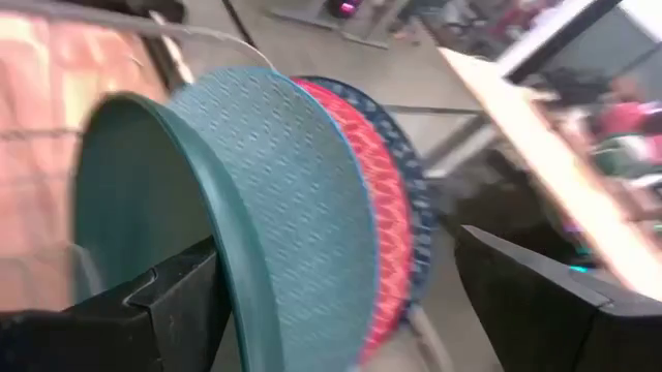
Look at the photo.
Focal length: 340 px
Query: How far is the dark teal plate at [136, 207] from where the fingertips are, in centimeters?
Result: Around 12.3 centimeters, I'd say.
